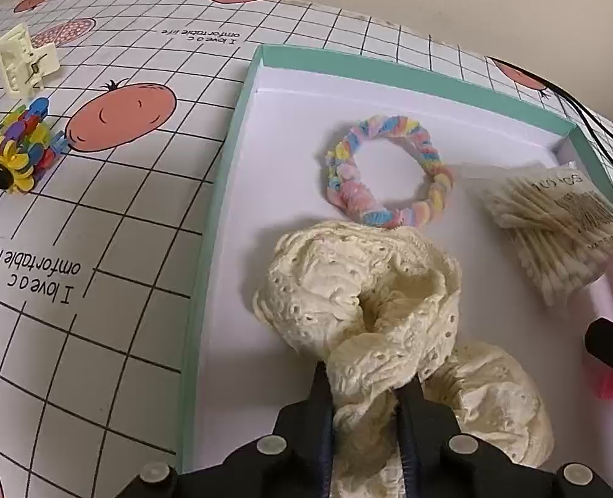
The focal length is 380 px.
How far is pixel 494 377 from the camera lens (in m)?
0.10

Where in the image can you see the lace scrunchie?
(364, 297)

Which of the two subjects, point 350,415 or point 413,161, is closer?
point 350,415

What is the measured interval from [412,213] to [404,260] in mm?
45

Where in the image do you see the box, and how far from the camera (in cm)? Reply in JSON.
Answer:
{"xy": [216, 199], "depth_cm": 13.7}

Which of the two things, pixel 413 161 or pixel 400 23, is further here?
pixel 400 23

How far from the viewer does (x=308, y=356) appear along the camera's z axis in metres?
0.12

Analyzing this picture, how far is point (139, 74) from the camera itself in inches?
8.66

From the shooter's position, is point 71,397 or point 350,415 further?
point 71,397

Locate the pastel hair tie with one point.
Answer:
[389,174]

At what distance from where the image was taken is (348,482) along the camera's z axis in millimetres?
88

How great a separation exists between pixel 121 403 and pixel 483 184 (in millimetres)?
192

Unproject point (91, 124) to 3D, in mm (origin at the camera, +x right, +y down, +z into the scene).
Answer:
(-129, -74, 190)

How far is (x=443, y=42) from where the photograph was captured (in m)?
0.30

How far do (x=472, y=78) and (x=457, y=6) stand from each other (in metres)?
0.13

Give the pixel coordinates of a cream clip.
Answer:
[25,60]

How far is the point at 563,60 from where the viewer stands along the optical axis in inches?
13.00

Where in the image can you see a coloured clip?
(25, 146)

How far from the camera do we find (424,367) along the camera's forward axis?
98 mm

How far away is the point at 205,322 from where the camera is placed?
13.3 centimetres

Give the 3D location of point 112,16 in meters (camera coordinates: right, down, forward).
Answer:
(-0.190, -0.219, 0.274)

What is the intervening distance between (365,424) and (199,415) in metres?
0.06
